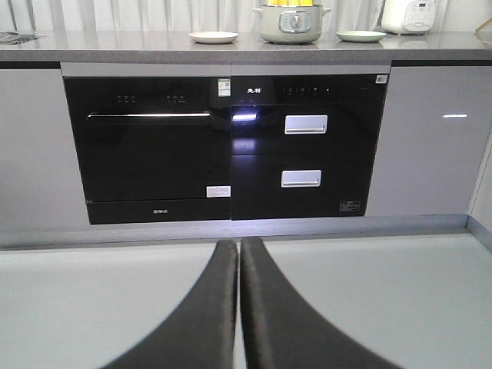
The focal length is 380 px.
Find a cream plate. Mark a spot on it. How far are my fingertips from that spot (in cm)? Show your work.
Where the fingertips would meet: pixel (238, 264), depth ≈ 12.0 cm
Cream plate: pixel (202, 38), depth ≈ 143.5 cm
Forward = object depth - fingertip depth = 143.5 - 12.0 = 131.5 cm
Right of the fingertips ≈ -13.1 cm
Down from the fingertips ≈ -52.3 cm
Distance = √(forward² + right² + down²) = √(131.5² + (-13.1)² + (-52.3)²) = 142.1 cm
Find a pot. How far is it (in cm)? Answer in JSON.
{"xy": [286, 24], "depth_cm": 138.4}
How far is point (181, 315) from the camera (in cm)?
7.7
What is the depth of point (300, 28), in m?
1.385
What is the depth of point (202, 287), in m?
0.088
